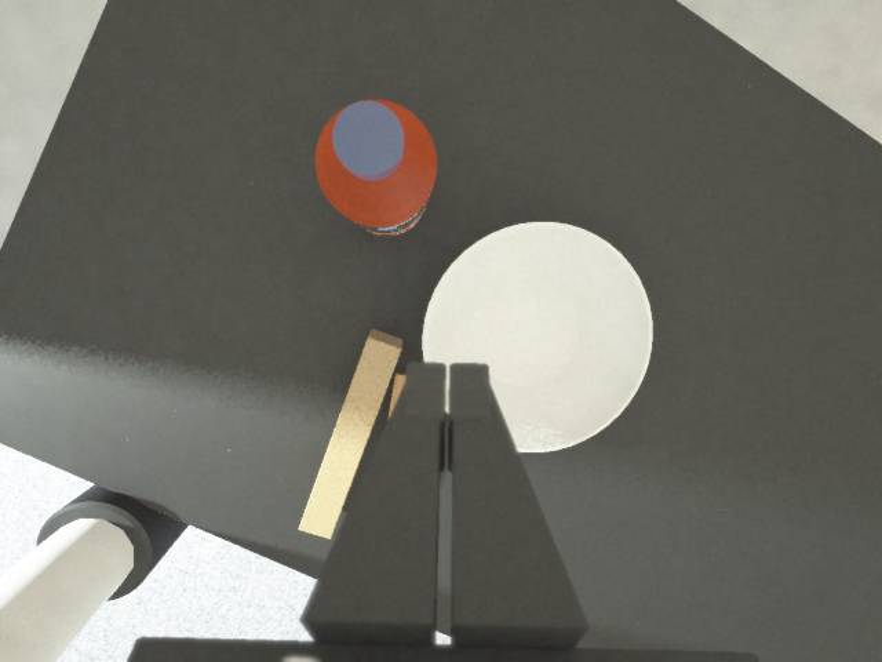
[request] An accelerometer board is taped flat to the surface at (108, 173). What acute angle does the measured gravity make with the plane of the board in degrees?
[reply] roughly 90 degrees
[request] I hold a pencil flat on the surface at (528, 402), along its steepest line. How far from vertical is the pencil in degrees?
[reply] roughly 52 degrees
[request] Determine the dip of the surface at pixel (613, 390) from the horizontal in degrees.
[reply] roughly 59 degrees
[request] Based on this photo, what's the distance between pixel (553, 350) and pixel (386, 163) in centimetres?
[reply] roughly 25 cm
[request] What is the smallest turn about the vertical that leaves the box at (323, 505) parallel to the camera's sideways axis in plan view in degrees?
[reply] roughly 69 degrees
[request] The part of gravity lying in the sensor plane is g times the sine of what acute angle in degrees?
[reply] roughly 10 degrees
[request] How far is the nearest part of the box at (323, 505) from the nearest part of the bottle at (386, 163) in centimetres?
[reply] roughly 8 cm
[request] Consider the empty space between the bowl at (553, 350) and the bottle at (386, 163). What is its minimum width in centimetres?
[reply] roughly 4 cm
